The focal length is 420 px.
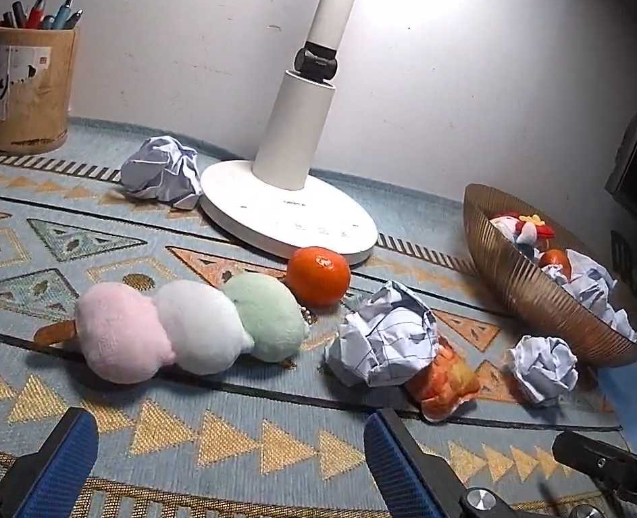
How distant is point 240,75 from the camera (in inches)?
15.16

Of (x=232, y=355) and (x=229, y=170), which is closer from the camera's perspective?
(x=232, y=355)

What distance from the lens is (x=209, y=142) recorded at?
0.415 m

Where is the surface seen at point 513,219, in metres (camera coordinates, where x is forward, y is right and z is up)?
(0.360, 0.184, 0.040)

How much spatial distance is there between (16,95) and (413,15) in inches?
15.17

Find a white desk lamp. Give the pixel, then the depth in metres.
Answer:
(290, 203), 0.345 metres

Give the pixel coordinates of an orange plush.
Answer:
(445, 383)

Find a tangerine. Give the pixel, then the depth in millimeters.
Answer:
[318,274], 251 millimeters

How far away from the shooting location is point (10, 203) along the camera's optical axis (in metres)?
0.235

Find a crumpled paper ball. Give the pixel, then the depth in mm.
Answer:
(384,344), 198 mm

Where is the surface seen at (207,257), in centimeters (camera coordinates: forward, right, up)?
(26.6, -7.3, 0.1)

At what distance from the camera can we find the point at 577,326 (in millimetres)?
280

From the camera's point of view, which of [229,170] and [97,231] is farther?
[229,170]

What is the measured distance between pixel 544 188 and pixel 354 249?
35.0 centimetres

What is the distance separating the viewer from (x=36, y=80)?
0.270m

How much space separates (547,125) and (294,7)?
1.089 ft

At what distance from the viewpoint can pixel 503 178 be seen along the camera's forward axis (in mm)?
486

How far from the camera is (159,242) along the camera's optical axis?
0.856ft

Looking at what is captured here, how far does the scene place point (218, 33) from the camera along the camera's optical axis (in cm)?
35.9

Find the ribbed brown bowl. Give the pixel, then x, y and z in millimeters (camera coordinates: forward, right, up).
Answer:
[529,285], at (302, 171, -16)

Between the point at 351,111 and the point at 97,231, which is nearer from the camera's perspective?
the point at 97,231

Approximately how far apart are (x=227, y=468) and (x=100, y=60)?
0.397 m
